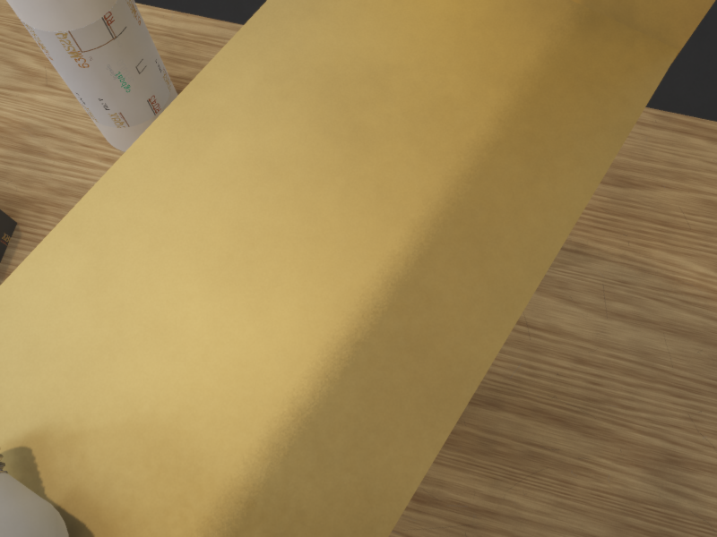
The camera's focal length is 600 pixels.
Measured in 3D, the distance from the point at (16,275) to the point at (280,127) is 11.2 cm.
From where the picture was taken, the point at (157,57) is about 48.5 cm away.
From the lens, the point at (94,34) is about 41.1 cm away.
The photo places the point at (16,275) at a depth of 21.9 cm.
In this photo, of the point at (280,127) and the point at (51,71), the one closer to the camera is the point at (280,127).
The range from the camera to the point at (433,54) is 25.3 cm.
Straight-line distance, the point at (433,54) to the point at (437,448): 16.0 cm.
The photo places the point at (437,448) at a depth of 19.5 cm.
